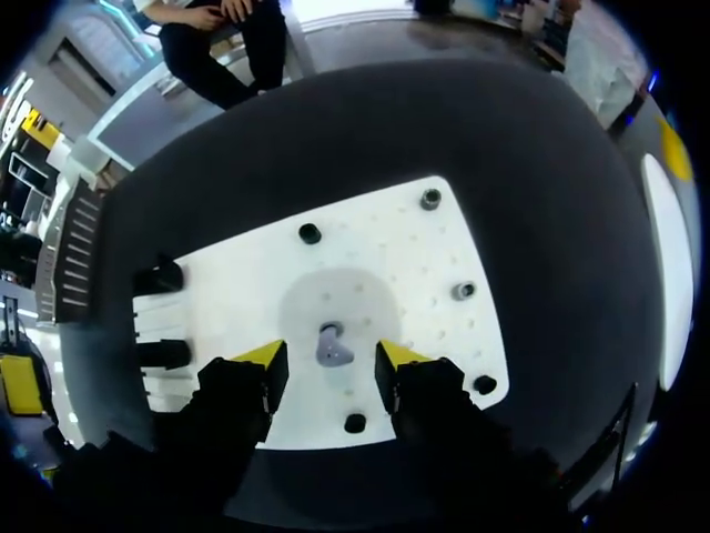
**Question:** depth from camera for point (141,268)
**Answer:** 0.180 meters

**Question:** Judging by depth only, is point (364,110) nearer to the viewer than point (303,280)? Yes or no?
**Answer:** No

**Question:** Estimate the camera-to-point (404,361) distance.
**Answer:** 0.086 meters

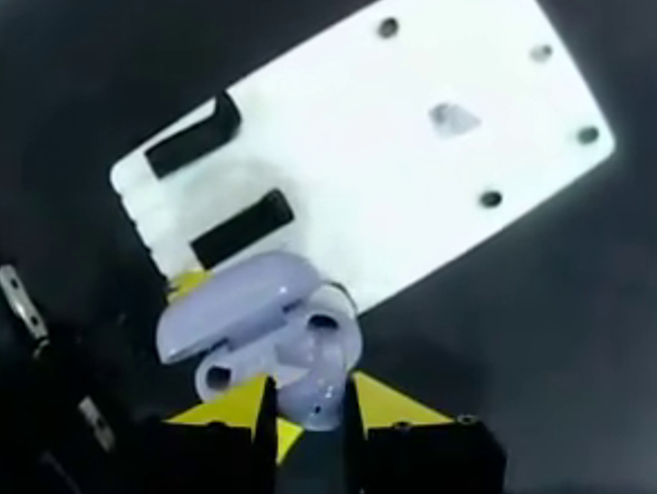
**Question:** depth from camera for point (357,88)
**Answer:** 0.270 meters

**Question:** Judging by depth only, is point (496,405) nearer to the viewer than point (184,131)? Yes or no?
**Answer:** No

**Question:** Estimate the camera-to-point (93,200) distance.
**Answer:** 0.290 meters

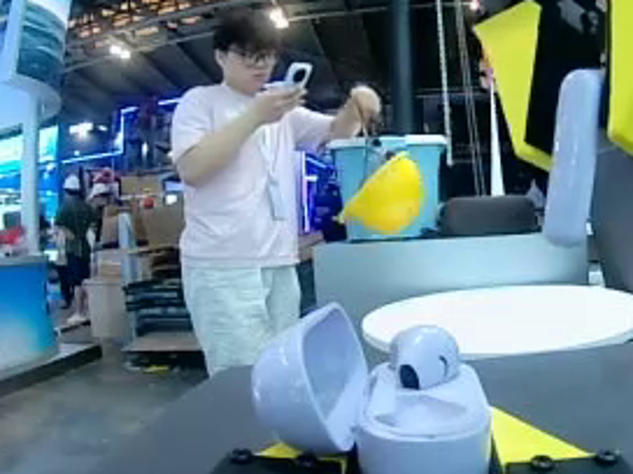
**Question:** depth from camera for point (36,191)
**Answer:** 3.215 meters

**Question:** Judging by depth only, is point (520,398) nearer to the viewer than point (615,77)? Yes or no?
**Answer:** No

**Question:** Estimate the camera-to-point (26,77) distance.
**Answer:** 2.754 meters

